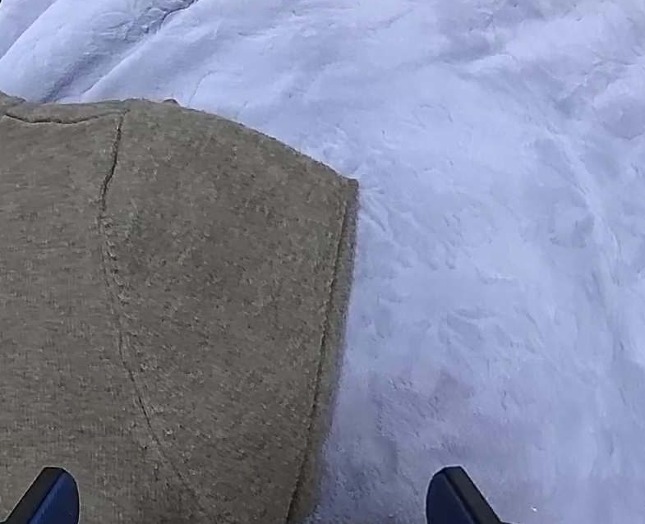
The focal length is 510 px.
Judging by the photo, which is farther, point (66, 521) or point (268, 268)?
point (268, 268)

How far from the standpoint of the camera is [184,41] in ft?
0.804

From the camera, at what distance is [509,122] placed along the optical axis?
0.813 feet

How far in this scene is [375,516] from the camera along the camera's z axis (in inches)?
7.47

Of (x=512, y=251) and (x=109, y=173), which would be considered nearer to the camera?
(x=109, y=173)

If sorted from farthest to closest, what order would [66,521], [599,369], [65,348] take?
1. [599,369]
2. [65,348]
3. [66,521]

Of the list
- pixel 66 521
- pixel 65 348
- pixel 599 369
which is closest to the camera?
pixel 66 521

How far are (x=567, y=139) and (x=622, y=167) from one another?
0.037m

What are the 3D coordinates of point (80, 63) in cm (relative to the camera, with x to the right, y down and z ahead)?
(-12.5, -11.3, 23.9)

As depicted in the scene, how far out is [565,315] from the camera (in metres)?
0.222

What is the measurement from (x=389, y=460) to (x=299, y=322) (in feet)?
0.238

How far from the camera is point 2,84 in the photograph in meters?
0.232

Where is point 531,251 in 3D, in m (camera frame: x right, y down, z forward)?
(0.100, -0.008, 0.230)

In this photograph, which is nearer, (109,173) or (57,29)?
(109,173)

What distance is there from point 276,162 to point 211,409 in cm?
9.7

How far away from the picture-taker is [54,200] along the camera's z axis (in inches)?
7.27

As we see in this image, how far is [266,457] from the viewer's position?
6.47 inches

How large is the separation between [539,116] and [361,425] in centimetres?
18.5

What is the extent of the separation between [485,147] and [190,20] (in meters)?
0.166

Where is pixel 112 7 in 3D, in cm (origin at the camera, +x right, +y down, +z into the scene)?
(-11.3, -15.2, 25.1)

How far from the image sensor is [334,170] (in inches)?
8.30

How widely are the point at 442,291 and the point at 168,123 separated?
0.135 m

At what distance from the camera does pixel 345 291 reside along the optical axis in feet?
0.666
